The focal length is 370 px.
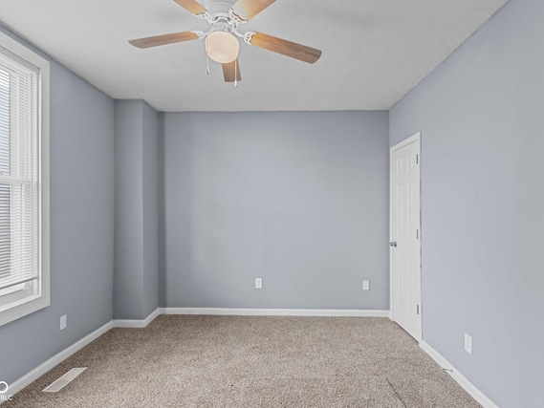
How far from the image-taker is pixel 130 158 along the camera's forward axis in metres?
4.00

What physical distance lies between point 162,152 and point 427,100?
3.00m

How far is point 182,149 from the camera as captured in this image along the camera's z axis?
4.45 metres

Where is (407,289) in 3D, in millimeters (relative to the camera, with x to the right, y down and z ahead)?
(1397, 885, 3748)

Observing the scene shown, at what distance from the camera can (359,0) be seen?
2057mm

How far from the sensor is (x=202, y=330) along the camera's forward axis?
3.82m

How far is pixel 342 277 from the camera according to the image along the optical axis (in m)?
4.37

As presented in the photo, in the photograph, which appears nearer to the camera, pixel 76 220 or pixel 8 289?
pixel 8 289

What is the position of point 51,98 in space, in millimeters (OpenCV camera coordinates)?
(-1738, -828, 2889)

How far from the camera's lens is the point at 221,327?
12.8ft

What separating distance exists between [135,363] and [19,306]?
100 centimetres

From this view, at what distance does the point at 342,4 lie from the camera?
2.10m

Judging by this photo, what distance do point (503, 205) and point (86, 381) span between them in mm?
3067

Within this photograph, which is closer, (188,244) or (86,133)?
(86,133)

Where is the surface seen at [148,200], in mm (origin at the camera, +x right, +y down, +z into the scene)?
(-1403, -43, 4170)

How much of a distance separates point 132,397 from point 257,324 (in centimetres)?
172

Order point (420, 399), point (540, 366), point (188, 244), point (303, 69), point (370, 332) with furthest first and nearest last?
point (188, 244)
point (370, 332)
point (303, 69)
point (420, 399)
point (540, 366)

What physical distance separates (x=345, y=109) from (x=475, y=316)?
271 cm

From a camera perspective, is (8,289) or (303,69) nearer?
(8,289)

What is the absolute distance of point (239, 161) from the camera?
4.42 meters

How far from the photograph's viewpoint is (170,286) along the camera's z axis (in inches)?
175

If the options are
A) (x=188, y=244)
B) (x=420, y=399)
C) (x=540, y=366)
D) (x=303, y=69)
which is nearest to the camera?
(x=540, y=366)

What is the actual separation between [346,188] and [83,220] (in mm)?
2830
